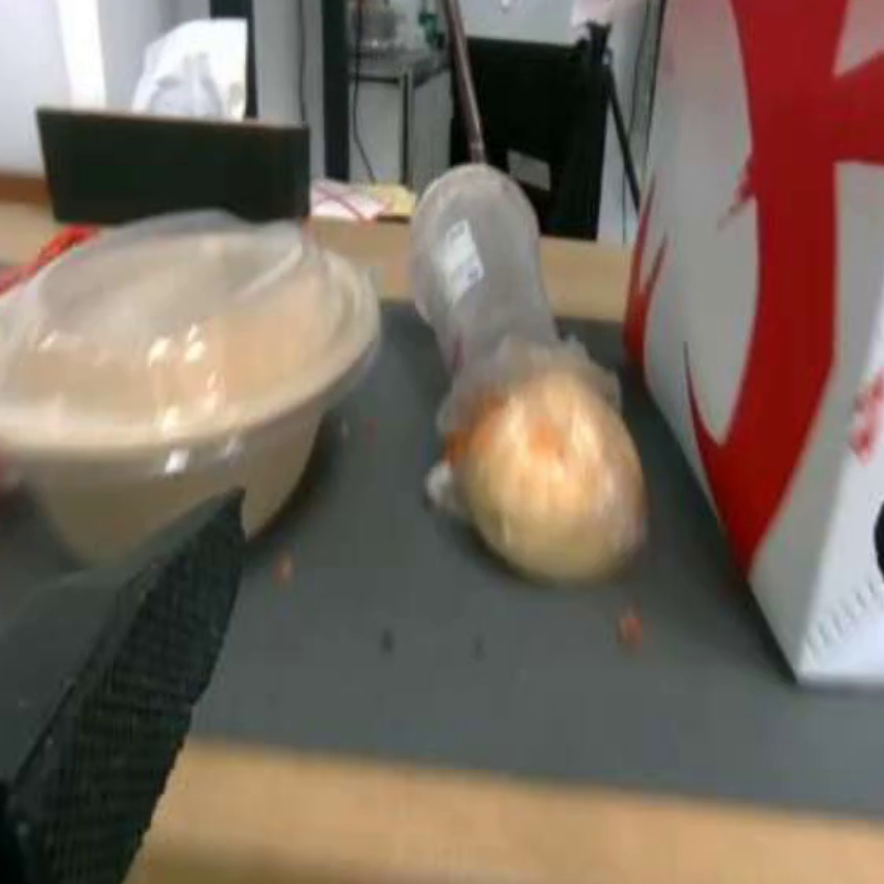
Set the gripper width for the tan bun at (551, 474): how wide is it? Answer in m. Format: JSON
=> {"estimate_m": 0.070}
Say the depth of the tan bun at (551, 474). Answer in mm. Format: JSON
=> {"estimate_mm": 304}
